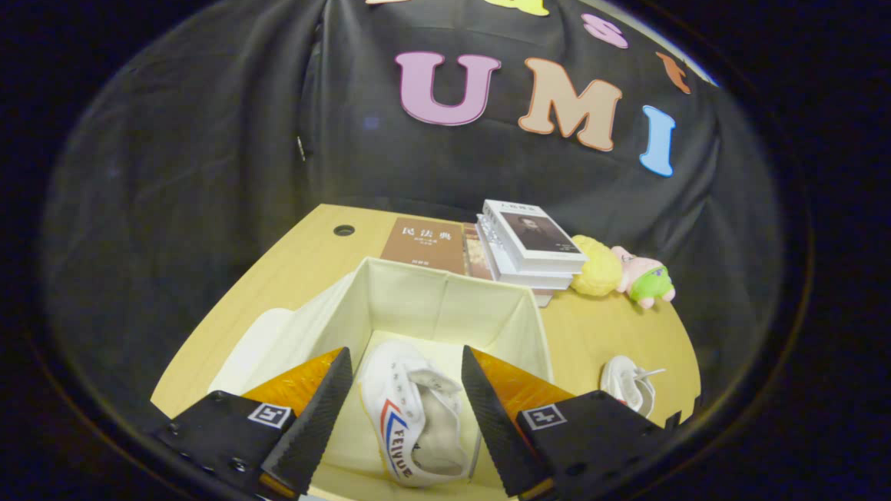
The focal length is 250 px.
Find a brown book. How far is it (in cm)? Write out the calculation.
Location: (423, 243)
Edges: (389, 235), (462, 249)
Size in pixels = sqrt((462 - 389)^2 + (249 - 235)^2) = 74 px
Actual size ≈ 16.2 cm
Depth = focal length * actual size / size in pixels = 250 * 16.2 / 74 = 54.7 cm
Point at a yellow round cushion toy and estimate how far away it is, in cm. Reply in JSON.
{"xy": [597, 280], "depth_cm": 43.9}
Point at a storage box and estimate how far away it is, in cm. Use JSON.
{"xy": [433, 309], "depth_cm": 30.5}
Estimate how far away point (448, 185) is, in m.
0.81
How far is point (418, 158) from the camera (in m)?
0.77
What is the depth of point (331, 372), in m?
0.11
